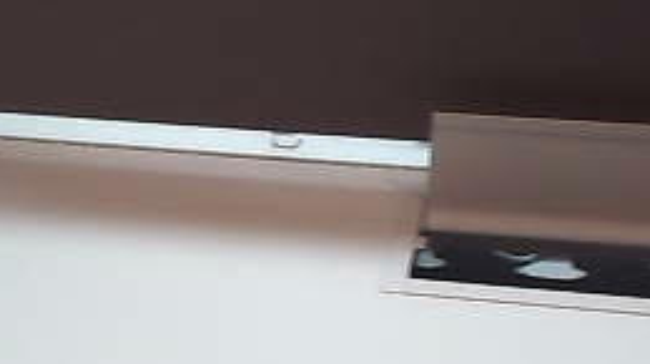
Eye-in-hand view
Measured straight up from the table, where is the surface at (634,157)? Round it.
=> 4 centimeters
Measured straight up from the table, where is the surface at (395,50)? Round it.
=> 8 centimeters
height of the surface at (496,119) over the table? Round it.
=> 6 centimeters
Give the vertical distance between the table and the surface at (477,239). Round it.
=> 0 centimeters
